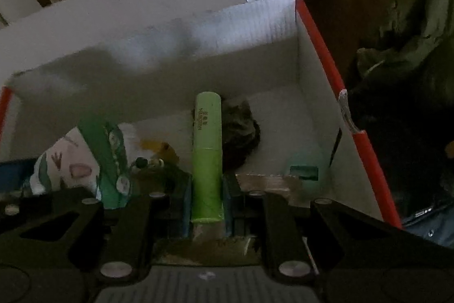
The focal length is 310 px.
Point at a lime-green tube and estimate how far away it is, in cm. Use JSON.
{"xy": [206, 153], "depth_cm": 15.2}
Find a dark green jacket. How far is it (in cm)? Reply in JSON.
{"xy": [453, 63], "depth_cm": 36.0}
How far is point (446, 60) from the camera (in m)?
0.38
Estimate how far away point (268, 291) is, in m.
0.05
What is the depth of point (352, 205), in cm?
18.0
